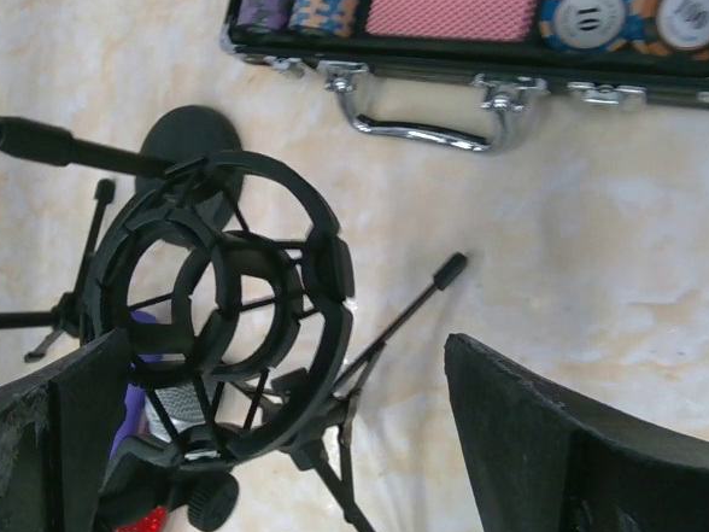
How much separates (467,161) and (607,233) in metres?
0.080

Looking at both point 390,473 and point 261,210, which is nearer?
point 390,473

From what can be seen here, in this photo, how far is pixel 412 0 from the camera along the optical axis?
29.1 cm

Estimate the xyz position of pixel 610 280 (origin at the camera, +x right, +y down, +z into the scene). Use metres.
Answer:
(0.122, 0.007, 0.262)

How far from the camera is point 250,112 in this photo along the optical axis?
1.236ft

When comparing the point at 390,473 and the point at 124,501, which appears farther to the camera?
the point at 390,473

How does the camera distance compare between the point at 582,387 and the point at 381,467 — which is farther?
the point at 381,467

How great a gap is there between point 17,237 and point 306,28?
42.8 cm

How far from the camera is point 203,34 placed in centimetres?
40.4

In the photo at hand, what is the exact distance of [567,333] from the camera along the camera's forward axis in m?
0.270

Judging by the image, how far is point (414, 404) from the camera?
0.307 metres

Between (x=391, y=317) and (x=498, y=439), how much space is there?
0.204m

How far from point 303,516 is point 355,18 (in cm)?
31.4

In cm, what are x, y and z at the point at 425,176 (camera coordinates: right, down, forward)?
(4.0, -5.2, 30.9)

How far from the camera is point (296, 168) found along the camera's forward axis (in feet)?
1.163

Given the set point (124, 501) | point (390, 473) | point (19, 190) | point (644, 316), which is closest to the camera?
point (124, 501)

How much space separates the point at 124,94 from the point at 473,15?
320 millimetres

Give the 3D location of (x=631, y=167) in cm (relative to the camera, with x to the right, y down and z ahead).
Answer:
(13.0, -4.7, 26.0)

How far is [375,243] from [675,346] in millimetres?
160

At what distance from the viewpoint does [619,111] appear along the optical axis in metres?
0.263

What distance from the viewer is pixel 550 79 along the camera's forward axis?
242 mm

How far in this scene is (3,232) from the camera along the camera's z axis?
0.551 m

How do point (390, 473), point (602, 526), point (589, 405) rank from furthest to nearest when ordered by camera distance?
point (390, 473) > point (589, 405) > point (602, 526)
